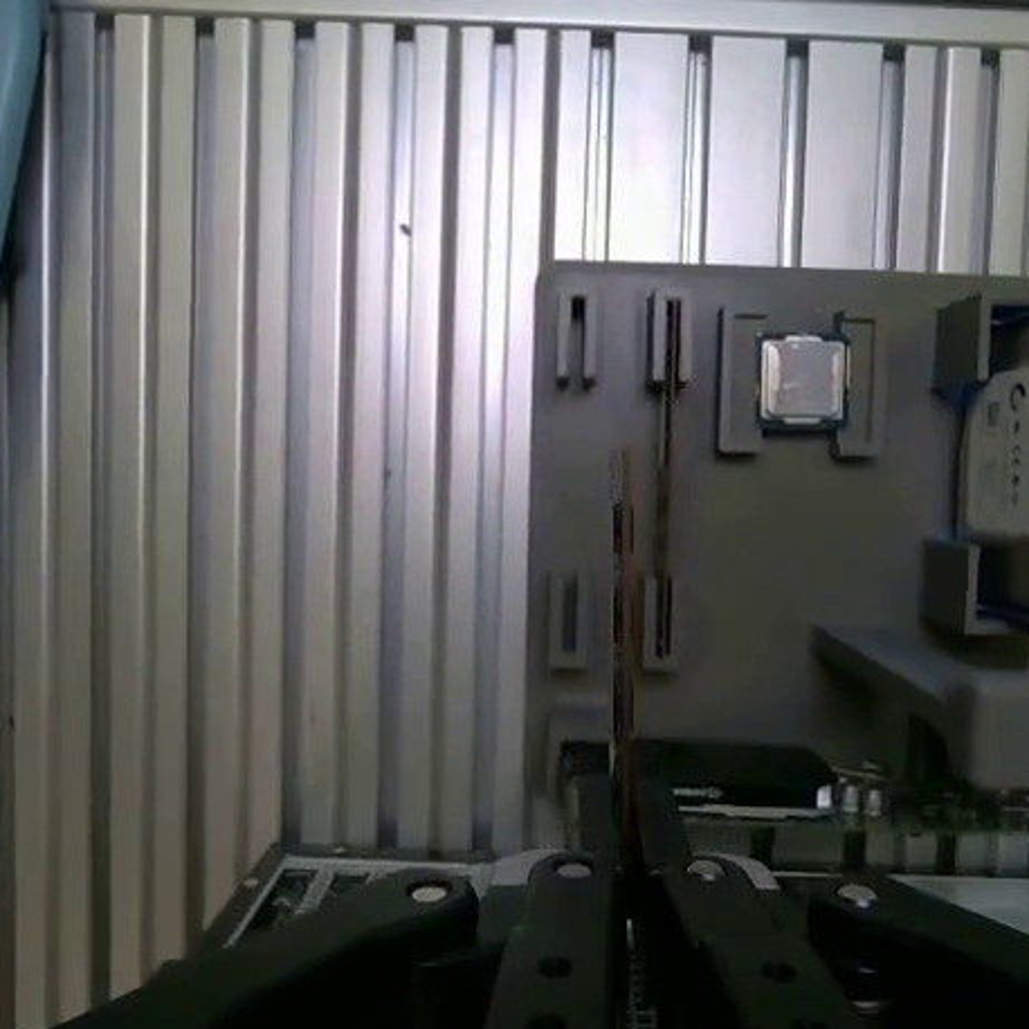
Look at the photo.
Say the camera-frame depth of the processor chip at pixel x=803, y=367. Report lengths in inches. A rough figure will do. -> It's about 13 inches away.
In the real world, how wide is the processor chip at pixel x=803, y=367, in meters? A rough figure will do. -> Around 0.03 meters across.
